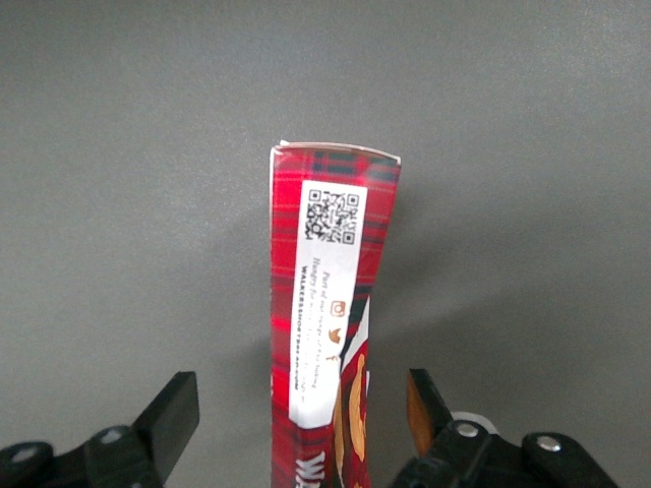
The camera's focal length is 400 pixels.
Guess how far the surface at <276, 307> is from the lens.
(A) 0.119 m
(B) 0.231 m
Answer: (A) 0.119 m
Quick one: depth of the box located at <331, 316>?
(A) 0.074 m
(B) 0.048 m
(C) 0.180 m
(D) 0.116 m
Answer: (D) 0.116 m
The surface at <201, 341> is how far from the camera?
(A) 0.153 m
(B) 0.068 m
(C) 0.102 m
(D) 0.230 m
Answer: (D) 0.230 m
If you stretched a string from the surface at <85, 227> straight to the box located at <331, 316>, how long would it be?
(A) 0.182 m
(B) 0.087 m
(C) 0.378 m
(D) 0.787 m
Answer: (A) 0.182 m
Judging from the image, how far is the surface at <609, 169> from the surface at <201, 341>?
(A) 1.104 m
(B) 0.119 m
(C) 0.250 m
(D) 0.525 m
Answer: (C) 0.250 m
Can you tell how far the surface at <609, 169> is from the camera?
(A) 0.121 m
(B) 0.216 m
Answer: (B) 0.216 m
How far from the surface at <276, 307> is the surface at <116, 242>?
(A) 0.062 m
(B) 0.039 m
(C) 0.153 m
(D) 0.097 m
Answer: (C) 0.153 m
Estimate the true distance between the surface at <303, 182> and the surface at <559, 233>.
(A) 0.173 m
(B) 0.606 m
(C) 0.324 m
Answer: (A) 0.173 m
